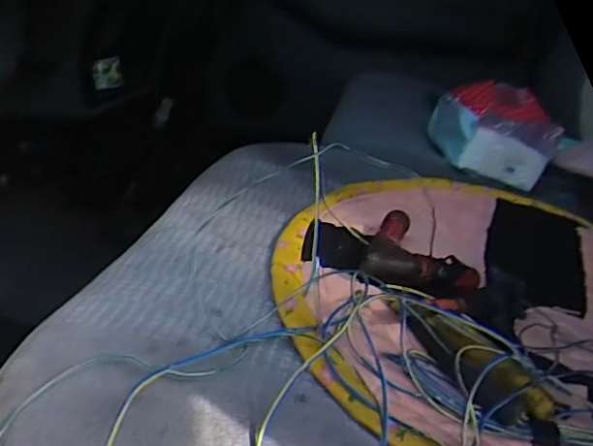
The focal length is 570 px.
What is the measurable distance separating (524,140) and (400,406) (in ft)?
1.630

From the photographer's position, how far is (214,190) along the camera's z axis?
523mm

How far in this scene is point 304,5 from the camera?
4.610 feet

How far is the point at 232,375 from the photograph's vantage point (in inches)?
11.60

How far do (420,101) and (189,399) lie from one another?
3.211ft

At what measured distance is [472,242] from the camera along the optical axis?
0.583 meters

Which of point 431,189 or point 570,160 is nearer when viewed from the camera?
point 431,189

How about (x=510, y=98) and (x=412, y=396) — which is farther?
(x=510, y=98)

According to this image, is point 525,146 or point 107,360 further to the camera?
point 525,146

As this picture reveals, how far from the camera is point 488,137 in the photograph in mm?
701

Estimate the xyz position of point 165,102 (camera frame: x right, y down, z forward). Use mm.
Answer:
(-200, -184, 875)

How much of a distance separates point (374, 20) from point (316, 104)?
238 mm

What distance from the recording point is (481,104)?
74.0 cm

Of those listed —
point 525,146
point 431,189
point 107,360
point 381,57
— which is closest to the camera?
point 107,360

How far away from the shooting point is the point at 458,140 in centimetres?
74.1

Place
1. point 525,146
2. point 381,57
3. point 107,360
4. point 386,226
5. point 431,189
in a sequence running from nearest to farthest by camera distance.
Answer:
point 107,360 < point 386,226 < point 431,189 < point 525,146 < point 381,57

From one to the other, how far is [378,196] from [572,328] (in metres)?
0.215

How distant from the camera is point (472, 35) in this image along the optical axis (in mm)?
1205

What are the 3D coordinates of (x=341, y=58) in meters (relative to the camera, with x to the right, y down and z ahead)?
(0.110, -0.402, 1.404)

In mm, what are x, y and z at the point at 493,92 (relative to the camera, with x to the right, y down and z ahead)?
(257, -170, 748)

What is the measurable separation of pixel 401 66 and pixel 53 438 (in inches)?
48.49

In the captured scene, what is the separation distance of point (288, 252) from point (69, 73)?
1.463 ft

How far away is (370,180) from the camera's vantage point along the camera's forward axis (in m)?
0.611
